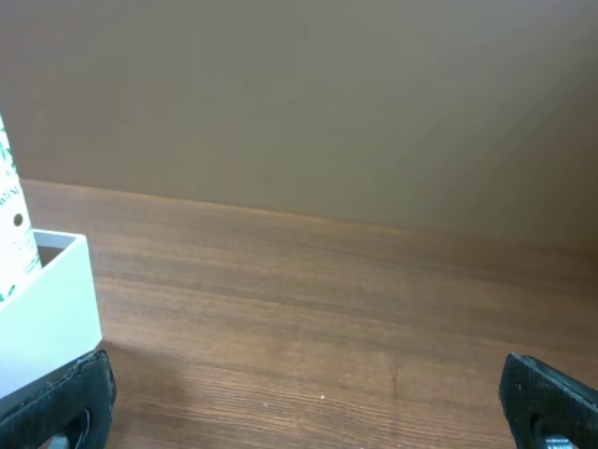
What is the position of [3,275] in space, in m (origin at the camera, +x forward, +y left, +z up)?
(0.264, 0.188, -0.032)

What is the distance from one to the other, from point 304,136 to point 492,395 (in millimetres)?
399

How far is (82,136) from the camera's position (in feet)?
2.031

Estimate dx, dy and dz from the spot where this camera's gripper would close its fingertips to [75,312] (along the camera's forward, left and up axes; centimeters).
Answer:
(21.9, 17.4, -3.2)

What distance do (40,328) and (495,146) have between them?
0.559 metres

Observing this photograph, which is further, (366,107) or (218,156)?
(218,156)

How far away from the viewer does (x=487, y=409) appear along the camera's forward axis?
1.063ft

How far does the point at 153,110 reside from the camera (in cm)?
58.9

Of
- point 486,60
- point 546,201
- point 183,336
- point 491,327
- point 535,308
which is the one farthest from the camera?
point 546,201

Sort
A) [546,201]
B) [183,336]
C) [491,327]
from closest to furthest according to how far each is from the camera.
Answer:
[183,336]
[491,327]
[546,201]

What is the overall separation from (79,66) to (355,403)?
56.4 centimetres

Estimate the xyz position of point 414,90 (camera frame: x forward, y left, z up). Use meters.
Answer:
(0.537, -0.156, 0.181)

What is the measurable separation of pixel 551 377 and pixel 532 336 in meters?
0.402

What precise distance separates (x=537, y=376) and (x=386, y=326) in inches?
13.39

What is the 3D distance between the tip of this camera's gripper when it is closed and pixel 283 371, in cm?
26.6

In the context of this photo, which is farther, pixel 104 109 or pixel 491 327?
pixel 104 109

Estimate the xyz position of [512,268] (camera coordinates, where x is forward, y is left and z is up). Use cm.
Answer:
(54.3, -29.5, -6.1)

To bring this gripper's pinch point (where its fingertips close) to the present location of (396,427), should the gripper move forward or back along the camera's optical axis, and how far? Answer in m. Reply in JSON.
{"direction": "forward", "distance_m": 0.208}

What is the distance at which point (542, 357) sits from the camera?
386 mm

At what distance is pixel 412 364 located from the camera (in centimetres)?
36.3

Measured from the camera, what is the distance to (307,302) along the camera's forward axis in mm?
435

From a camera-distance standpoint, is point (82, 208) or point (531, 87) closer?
point (531, 87)

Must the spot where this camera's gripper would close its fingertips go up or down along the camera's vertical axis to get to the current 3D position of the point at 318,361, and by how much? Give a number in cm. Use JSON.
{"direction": "down", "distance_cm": 8.7}

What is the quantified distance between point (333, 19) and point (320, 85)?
0.270ft

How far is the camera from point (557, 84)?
51.2 cm

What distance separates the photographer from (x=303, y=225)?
1.981 feet

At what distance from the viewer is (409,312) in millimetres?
435
